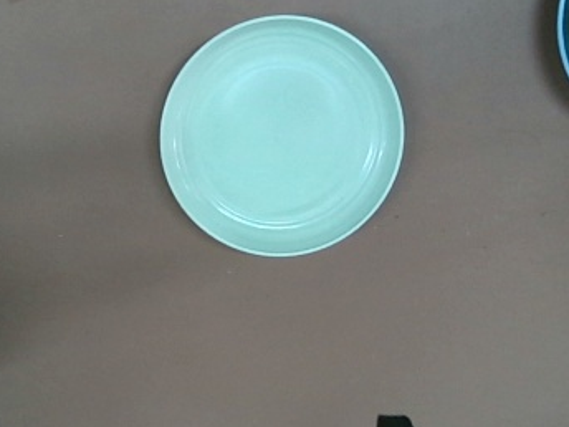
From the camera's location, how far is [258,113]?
0.529 metres

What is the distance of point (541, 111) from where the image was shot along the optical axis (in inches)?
22.17

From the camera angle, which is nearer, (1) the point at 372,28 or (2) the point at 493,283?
(1) the point at 372,28

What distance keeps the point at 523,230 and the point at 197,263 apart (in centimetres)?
29.4

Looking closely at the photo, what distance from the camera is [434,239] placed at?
1.927ft

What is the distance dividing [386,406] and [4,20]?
0.489 m

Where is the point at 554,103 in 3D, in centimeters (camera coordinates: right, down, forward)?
(23.0, -9.5, 56.2)

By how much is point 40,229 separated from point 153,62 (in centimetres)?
17.6

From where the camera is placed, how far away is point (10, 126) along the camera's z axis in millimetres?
516

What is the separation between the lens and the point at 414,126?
0.555 m

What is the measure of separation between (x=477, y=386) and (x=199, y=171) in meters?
0.342

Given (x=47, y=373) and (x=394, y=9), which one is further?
(x=47, y=373)

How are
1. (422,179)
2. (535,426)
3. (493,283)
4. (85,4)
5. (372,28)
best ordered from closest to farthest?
(85,4), (372,28), (422,179), (493,283), (535,426)

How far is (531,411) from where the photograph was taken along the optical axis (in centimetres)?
65.2

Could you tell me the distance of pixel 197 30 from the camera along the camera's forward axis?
510 millimetres

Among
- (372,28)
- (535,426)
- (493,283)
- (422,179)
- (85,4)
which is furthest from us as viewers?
(535,426)

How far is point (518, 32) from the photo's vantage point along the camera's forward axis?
0.541 metres

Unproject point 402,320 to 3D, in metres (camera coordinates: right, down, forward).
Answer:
(0.108, 0.098, 0.608)

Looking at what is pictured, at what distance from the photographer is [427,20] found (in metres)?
0.530

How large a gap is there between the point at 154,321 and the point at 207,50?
249mm

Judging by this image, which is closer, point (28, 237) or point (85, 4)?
point (85, 4)

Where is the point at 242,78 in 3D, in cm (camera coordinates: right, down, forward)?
(-3.5, -11.0, 51.8)

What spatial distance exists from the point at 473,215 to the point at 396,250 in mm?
75
